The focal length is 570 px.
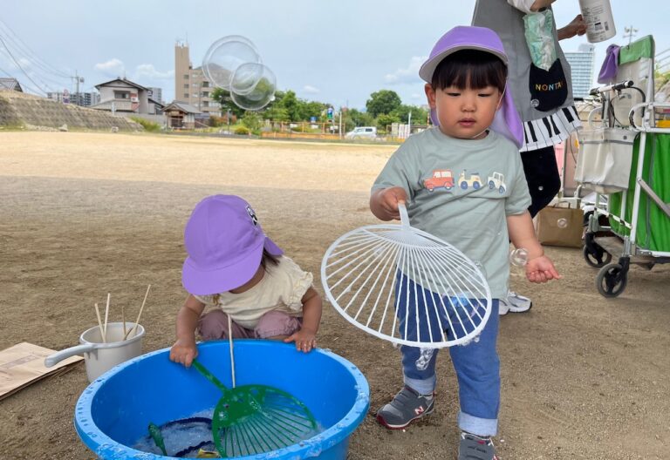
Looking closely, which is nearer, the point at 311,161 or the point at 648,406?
the point at 648,406

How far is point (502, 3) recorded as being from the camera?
7.37ft

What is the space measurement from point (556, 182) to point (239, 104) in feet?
14.5

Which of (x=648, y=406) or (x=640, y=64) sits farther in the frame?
(x=640, y=64)

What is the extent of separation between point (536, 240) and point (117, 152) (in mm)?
12850

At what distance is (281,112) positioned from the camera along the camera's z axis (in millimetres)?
35531

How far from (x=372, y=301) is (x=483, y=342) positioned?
135 centimetres

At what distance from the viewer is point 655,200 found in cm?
272

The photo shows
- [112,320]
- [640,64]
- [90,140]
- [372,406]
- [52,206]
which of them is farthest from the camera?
[90,140]

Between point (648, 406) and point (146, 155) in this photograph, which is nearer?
point (648, 406)

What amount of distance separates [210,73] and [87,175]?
11.1ft

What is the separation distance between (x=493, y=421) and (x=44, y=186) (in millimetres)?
6558

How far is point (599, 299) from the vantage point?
2.90 meters

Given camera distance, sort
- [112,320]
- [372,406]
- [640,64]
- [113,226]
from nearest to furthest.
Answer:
[372,406]
[112,320]
[640,64]
[113,226]

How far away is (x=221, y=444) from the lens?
4.68 ft

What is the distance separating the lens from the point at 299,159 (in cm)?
1289

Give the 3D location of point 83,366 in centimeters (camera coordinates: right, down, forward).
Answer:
(-88, 47, 197)

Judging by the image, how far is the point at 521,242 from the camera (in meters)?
1.55

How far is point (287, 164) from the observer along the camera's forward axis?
11570 millimetres

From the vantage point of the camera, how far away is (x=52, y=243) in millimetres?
3811

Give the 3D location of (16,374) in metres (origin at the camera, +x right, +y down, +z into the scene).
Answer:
(-1.03, 0.47, 1.83)

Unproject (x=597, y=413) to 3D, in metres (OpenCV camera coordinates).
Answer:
(0.80, 0.56, 1.73)

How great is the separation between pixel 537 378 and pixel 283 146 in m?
17.8
